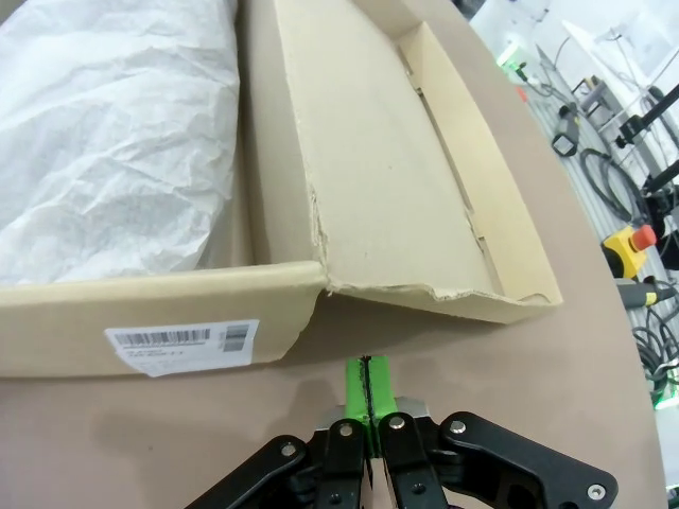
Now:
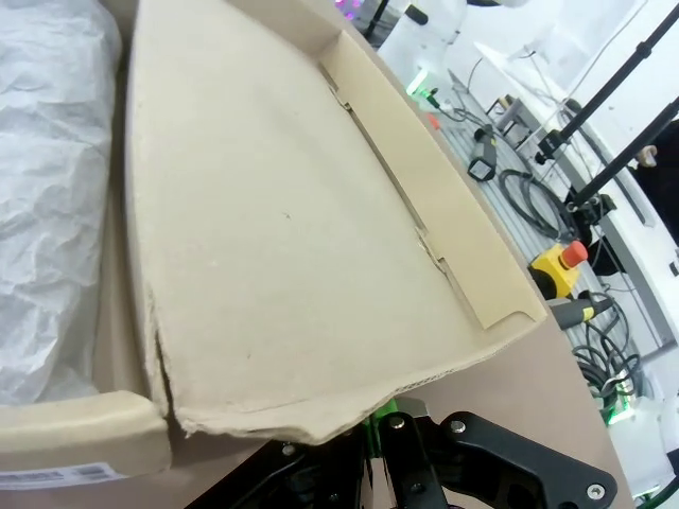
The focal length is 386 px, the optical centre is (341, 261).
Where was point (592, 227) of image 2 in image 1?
[665, 219]
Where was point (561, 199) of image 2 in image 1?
[637, 184]
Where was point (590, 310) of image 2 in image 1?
[653, 295]
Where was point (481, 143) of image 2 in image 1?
[565, 120]
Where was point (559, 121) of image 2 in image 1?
[641, 107]
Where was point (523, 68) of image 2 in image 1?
[609, 50]
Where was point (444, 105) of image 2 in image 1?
[531, 79]
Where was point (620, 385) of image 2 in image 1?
[671, 372]
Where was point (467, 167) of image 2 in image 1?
[551, 140]
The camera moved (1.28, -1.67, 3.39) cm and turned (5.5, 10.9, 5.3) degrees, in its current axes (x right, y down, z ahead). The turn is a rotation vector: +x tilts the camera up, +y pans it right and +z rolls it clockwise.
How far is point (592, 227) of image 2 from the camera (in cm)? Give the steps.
In image 1: (665, 219)
Lens distortion: too large to triangulate
Depth by eye ≈ 78.7 cm
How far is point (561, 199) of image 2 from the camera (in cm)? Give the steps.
In image 1: (637, 184)
Lens distortion: too large to triangulate
Depth by eye ≈ 84.6 cm
